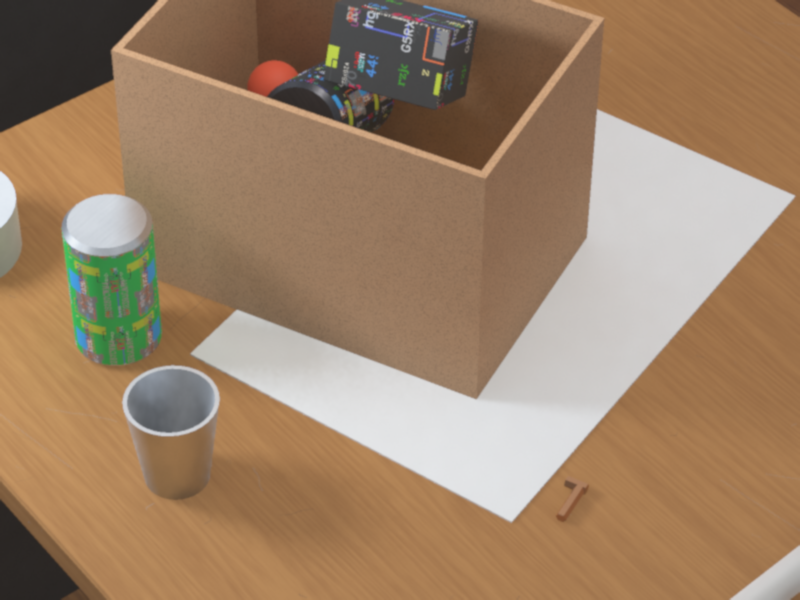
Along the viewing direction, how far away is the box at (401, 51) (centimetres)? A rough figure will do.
182 centimetres
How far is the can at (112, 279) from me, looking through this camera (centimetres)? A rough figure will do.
182 centimetres
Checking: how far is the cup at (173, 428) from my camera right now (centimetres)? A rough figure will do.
181 centimetres
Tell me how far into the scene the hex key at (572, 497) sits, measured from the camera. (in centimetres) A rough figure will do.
179 centimetres
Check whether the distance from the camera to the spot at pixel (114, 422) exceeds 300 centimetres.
Nope
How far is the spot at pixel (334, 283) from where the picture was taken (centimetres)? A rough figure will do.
186 centimetres
